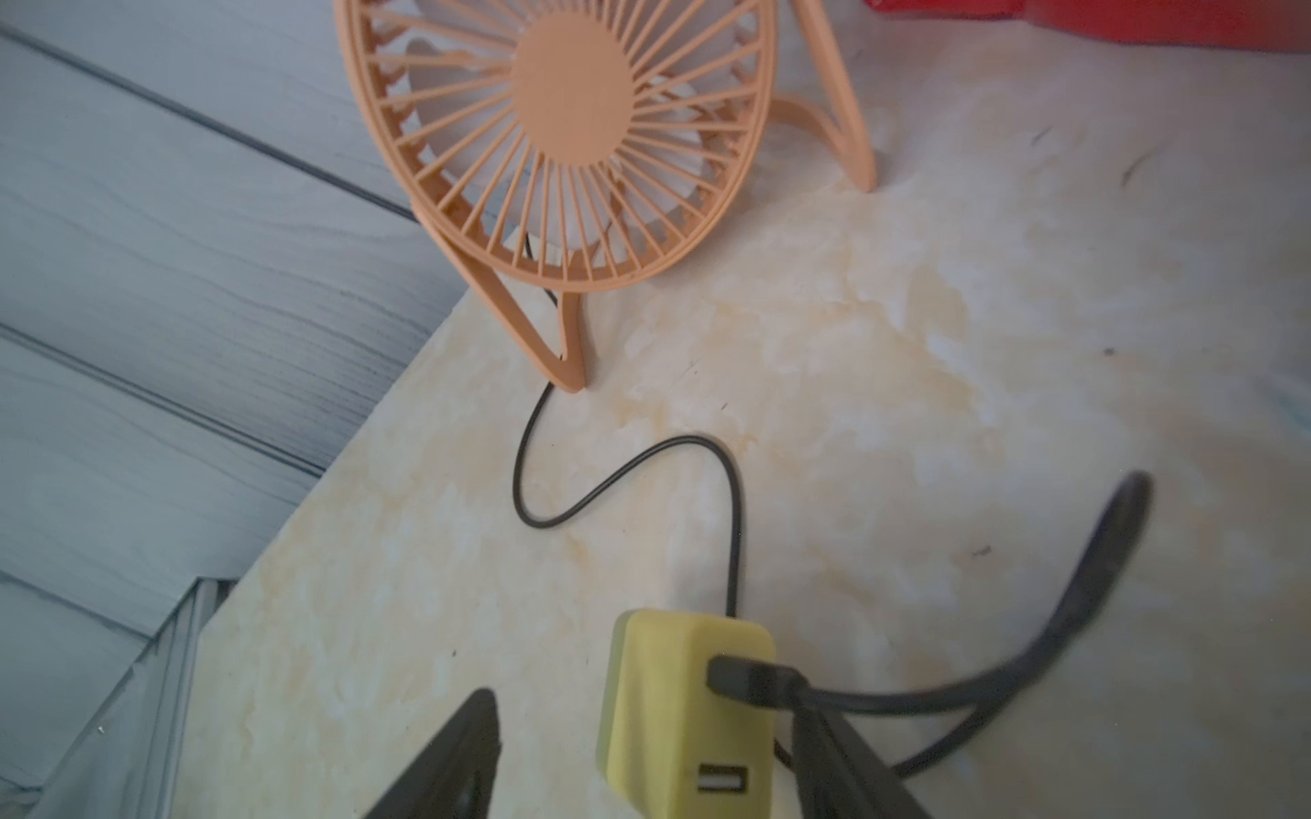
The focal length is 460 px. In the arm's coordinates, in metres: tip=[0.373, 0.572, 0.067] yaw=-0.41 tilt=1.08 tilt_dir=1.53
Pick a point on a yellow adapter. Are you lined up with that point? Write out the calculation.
Yellow adapter: at (685, 709)
Going straight down, the gripper lands at: (739, 688)
Offset right in the picture ~ 0.010 m (measured parallel to the ground, though from here the point appears left of the landing spot)
Offset up in the picture ~ -0.003 m
Picture right, in the arm's axes = (cos(yaw), sin(yaw)) = (cos(-0.41), sin(-0.41)) = (0.917, -0.399)
Picture up, in the arm's axes = (-sin(yaw), cos(yaw)) = (0.399, 0.917)
Move = offset right * picture right + offset up * picture up = 0.010 * (0.917, -0.399) + (-0.003) * (0.399, 0.917) = (0.008, -0.007) m
Target = tip + move = (0.373, 0.572) + (0.008, -0.007) = (0.381, 0.565) m
Length of the move = sqrt(0.008**2 + (-0.007)**2) = 0.011 m
Lined up (within 0.02 m)? 0.011 < 0.02, so yes
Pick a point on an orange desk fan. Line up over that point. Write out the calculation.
Orange desk fan: at (560, 135)
Going straight down, the gripper lands at: (739, 688)
Offset right in the picture ~ -0.010 m
Offset up in the picture ~ 0.136 m
Picture right, in the arm's axes = (cos(yaw), sin(yaw)) = (cos(-0.41), sin(-0.41)) = (0.917, -0.399)
Picture up, in the arm's axes = (-sin(yaw), cos(yaw)) = (0.399, 0.917)
Move = offset right * picture right + offset up * picture up = -0.010 * (0.917, -0.399) + 0.136 * (0.399, 0.917) = (0.045, 0.129) m
Target = tip + move = (0.373, 0.572) + (0.045, 0.129) = (0.418, 0.701) m
Length of the move = sqrt(0.045**2 + 0.129**2) = 0.137 m
Lined up before moving (within 0.02 m)? 0.137 >= 0.02, so no
